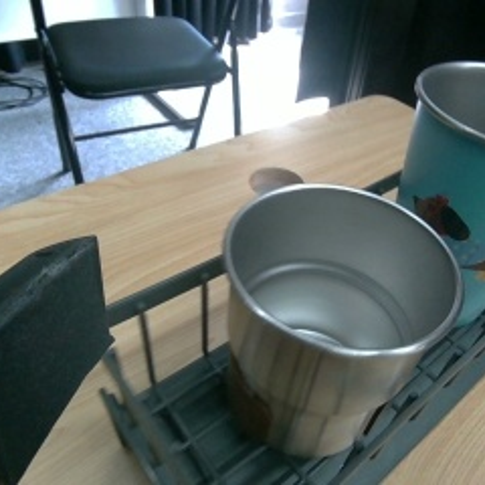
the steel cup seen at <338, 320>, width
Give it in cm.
Approximately 6.0 cm.
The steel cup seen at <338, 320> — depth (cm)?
18.6 cm, roughly.
